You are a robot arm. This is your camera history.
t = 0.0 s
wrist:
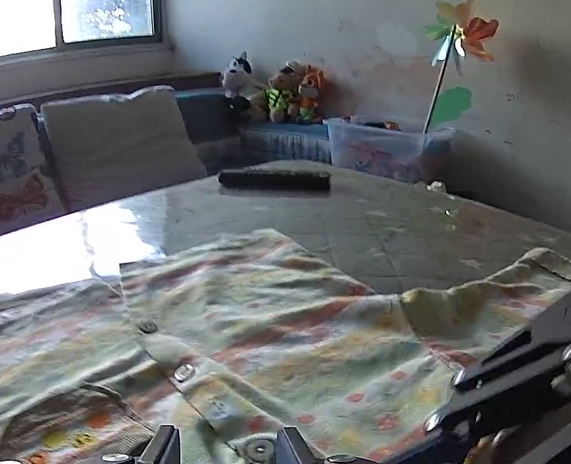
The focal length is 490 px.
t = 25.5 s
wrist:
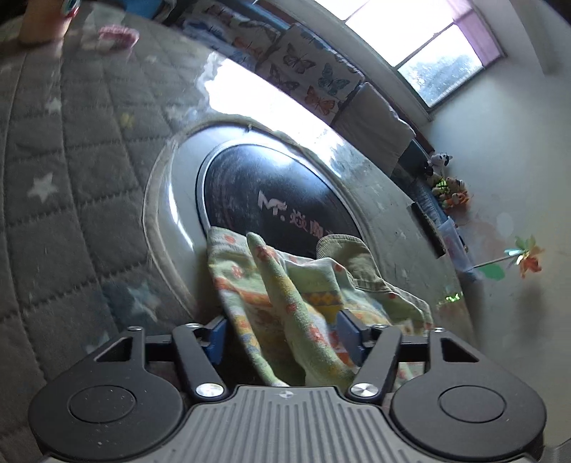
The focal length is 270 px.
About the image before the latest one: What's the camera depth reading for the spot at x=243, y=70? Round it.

Roughly 8 feet from the viewpoint.

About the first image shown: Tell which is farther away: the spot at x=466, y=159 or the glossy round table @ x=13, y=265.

The spot at x=466, y=159 is deeper.

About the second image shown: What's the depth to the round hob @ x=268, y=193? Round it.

Approximately 1 foot.

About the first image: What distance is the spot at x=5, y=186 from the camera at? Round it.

It's 5 feet away.

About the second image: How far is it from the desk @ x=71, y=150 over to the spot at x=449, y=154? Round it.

I'd say 9 feet.

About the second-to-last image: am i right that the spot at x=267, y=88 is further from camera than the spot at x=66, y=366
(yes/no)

Yes

